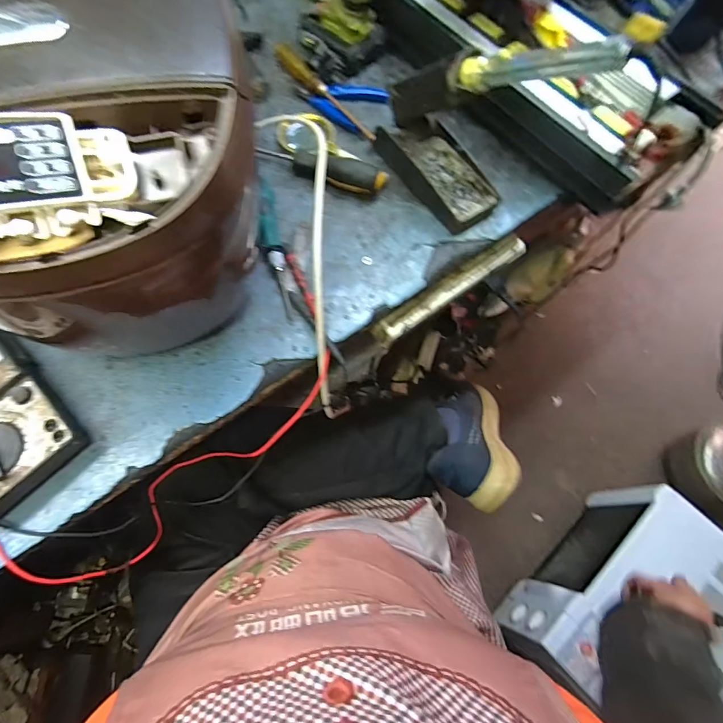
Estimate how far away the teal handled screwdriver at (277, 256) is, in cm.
45.9
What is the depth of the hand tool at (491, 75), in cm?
37.7
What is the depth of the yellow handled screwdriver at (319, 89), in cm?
54.2
